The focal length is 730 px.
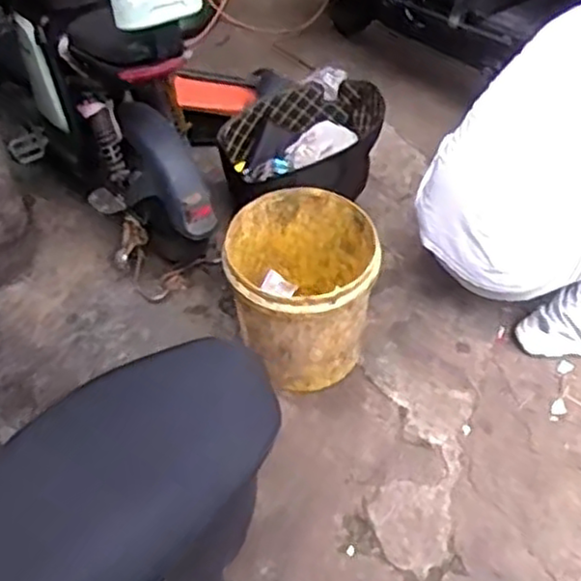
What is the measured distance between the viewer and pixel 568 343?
1655 millimetres

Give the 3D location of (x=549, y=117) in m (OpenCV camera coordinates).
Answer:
(0.527, -0.352, 1.465)

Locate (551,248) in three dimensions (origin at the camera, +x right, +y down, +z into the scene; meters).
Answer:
(0.535, -0.086, 1.480)

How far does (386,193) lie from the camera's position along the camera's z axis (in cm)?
205.0

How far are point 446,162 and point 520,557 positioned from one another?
819 mm

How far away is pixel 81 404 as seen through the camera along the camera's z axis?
114.1 cm

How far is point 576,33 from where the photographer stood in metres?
1.411

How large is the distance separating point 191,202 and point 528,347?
2.780 feet

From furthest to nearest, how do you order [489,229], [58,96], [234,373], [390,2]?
[390,2] → [58,96] → [489,229] → [234,373]

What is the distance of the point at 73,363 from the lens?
1.703 meters

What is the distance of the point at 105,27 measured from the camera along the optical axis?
151.2 centimetres

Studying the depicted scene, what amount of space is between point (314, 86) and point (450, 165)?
0.529 meters

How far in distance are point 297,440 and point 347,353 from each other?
21.6 centimetres

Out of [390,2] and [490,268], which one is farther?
[390,2]

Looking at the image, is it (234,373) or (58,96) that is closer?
(234,373)

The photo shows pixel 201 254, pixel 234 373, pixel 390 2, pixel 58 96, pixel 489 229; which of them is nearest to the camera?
pixel 234 373

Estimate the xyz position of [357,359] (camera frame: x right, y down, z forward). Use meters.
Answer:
(0.156, 0.160, 1.681)

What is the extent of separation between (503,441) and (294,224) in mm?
654

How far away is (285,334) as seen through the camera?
1468mm

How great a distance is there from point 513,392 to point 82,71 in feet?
3.966

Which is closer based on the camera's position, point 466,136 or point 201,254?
point 466,136

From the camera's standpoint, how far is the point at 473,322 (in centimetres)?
173.9

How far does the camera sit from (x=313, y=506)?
147.2cm
